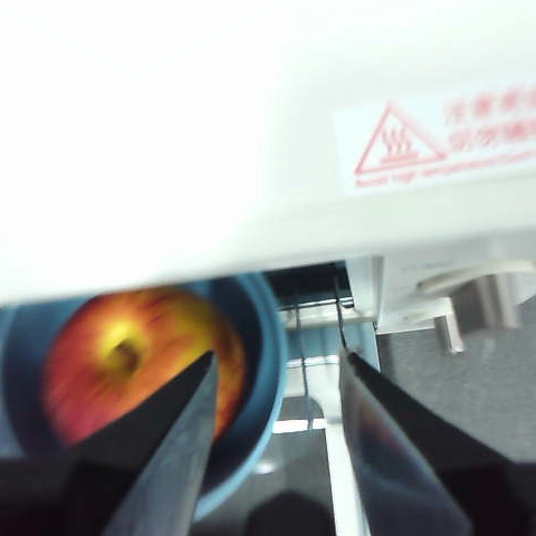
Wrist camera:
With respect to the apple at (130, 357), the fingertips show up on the right side of the frame.
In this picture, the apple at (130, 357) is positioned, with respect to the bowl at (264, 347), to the left.
